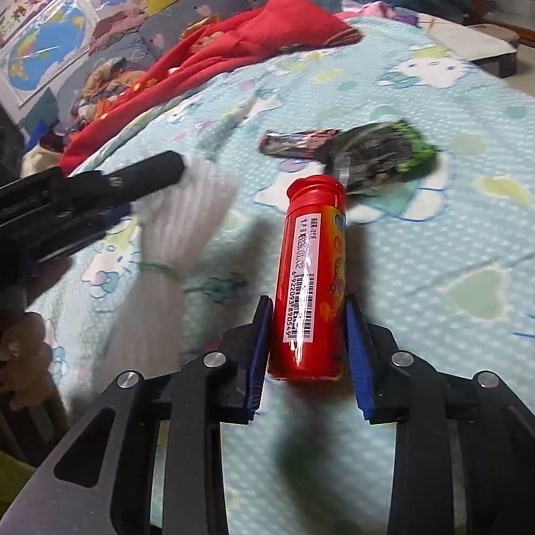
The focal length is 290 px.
The width across the red tube works out to 27 mm.
From the red tube near (306, 339) to the red blanket near (290, 19) it is 457 mm.
